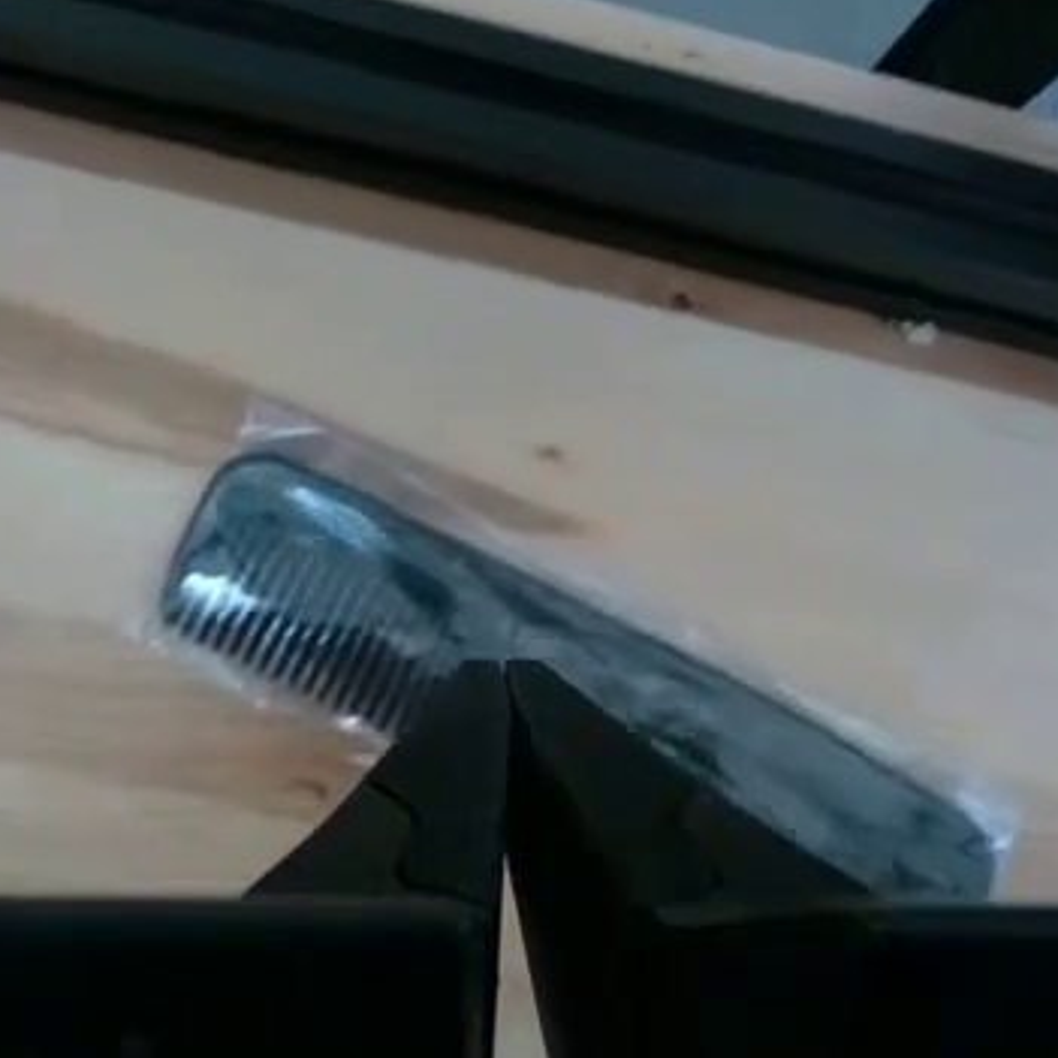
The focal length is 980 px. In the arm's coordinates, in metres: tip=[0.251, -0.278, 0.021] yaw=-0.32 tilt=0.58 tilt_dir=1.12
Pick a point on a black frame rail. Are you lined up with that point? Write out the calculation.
Black frame rail: at (652, 122)
Where the gripper would land: (464, 710)
Offset right in the picture: about 0.027 m
Offset up in the picture: about 0.086 m
Picture right, in the arm's axes = (cos(yaw), sin(yaw)) = (cos(-0.32), sin(-0.32)) = (0.949, -0.315)
Picture up, in the arm's axes = (-sin(yaw), cos(yaw)) = (0.315, 0.949)
Move = offset right * picture right + offset up * picture up = 0.027 * (0.949, -0.315) + 0.086 * (0.315, 0.949) = (0.053, 0.073) m
Target = tip + move = (0.251, -0.278) + (0.053, 0.073) = (0.304, -0.205) m
Distance to move = sqrt(0.053^2 + 0.073^2) = 0.090 m
Lined up (within 0.02 m)? 0.090 >= 0.02, so no
